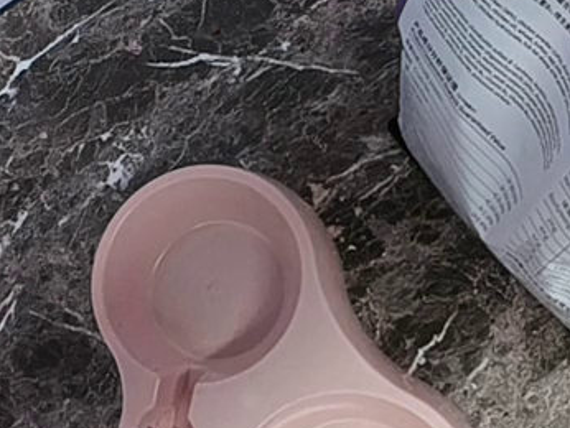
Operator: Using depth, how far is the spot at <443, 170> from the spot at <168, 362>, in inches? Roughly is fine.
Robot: About 8 in.
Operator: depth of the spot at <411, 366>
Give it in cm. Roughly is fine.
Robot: About 33 cm.
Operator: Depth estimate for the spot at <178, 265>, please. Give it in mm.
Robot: About 368 mm.
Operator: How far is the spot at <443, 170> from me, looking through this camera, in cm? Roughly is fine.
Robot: About 26 cm.
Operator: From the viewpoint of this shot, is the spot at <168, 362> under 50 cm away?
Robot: Yep.
